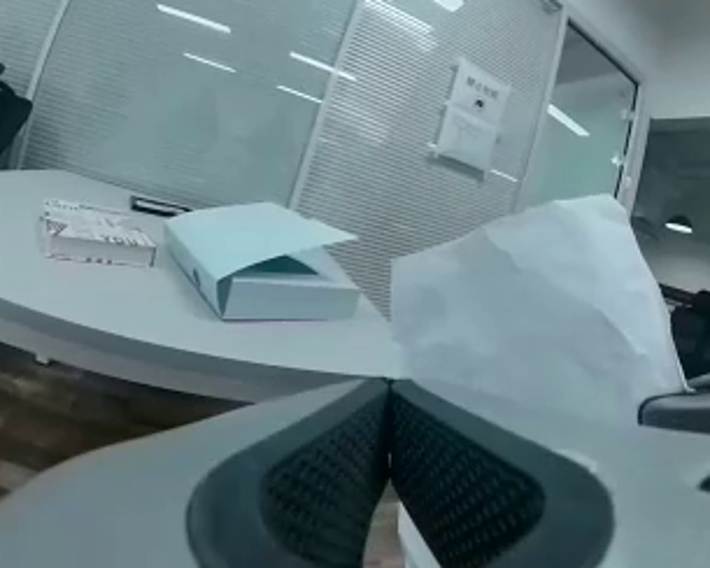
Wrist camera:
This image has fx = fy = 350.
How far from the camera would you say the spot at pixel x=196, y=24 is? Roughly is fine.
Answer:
1.0 m
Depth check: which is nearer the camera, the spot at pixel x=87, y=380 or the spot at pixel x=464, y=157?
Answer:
the spot at pixel x=87, y=380
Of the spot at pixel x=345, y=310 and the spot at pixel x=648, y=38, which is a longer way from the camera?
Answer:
the spot at pixel x=648, y=38
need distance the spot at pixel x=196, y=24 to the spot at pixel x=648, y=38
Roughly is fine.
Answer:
3.0 m
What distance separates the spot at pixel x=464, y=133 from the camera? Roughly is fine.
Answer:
1.5 m
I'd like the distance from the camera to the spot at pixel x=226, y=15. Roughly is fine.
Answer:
1.0 m
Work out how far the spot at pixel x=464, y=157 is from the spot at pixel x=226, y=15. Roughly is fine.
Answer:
1.2 m
